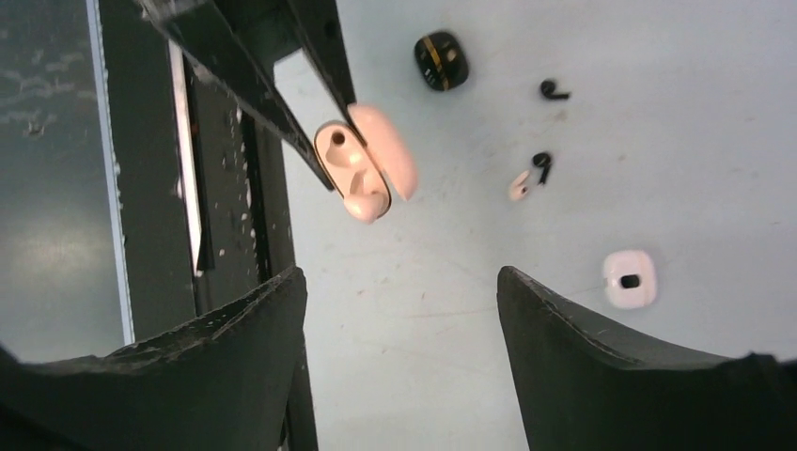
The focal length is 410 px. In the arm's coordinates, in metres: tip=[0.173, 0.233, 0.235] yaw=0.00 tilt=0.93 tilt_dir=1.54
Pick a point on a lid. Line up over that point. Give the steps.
Lid: at (391, 157)
Where the gripper would land: (394, 256)
Error right in the image ≈ -0.003 m
Error up in the image ≈ 0.051 m
Image right, in the arm's axes = (cos(yaw), sin(yaw)) = (cos(0.00), sin(0.00)) = (1.000, 0.000)
Image up, in the arm's axes = (-sin(yaw), cos(yaw)) = (0.000, 1.000)
Move = error right × image right + error up × image up = -0.003 × (1.000, 0.000) + 0.051 × (0.000, 1.000) = (-0.003, 0.051) m
Target = tip + move = (0.173, 0.233) + (-0.003, 0.051) = (0.170, 0.284) m
Distance to move = √((-0.003)² + 0.051²) = 0.051 m
Lined up before moving (within 0.02 m)? 0.051 ≥ 0.02, so no
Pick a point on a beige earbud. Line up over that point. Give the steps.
Beige earbud: at (519, 188)
Where the gripper would land: (394, 256)
Error right in the image ≈ 0.117 m
Error up in the image ≈ 0.063 m
Image right, in the arm's axes = (cos(yaw), sin(yaw)) = (cos(0.00), sin(0.00)) = (1.000, 0.000)
Image up, in the arm's axes = (-sin(yaw), cos(yaw)) = (0.000, 1.000)
Move = error right × image right + error up × image up = 0.117 × (1.000, 0.000) + 0.063 × (0.000, 1.000) = (0.117, 0.063) m
Target = tip + move = (0.173, 0.233) + (0.117, 0.063) = (0.290, 0.296) m
Distance to move = √(0.117² + 0.063²) = 0.133 m
Lined up before moving (within 0.02 m)? 0.133 ≥ 0.02, so no
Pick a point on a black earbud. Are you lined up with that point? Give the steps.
Black earbud: at (549, 85)
Where the gripper would land: (394, 256)
Error right in the image ≈ 0.147 m
Error up in the image ≈ 0.160 m
Image right, in the arm's axes = (cos(yaw), sin(yaw)) = (cos(0.00), sin(0.00)) = (1.000, 0.000)
Image up, in the arm's axes = (-sin(yaw), cos(yaw)) = (0.000, 1.000)
Move = error right × image right + error up × image up = 0.147 × (1.000, 0.000) + 0.160 × (0.000, 1.000) = (0.147, 0.160) m
Target = tip + move = (0.173, 0.233) + (0.147, 0.160) = (0.320, 0.393) m
Distance to move = √(0.147² + 0.160²) = 0.217 m
Lined up (within 0.02 m)? 0.217 ≥ 0.02, so no
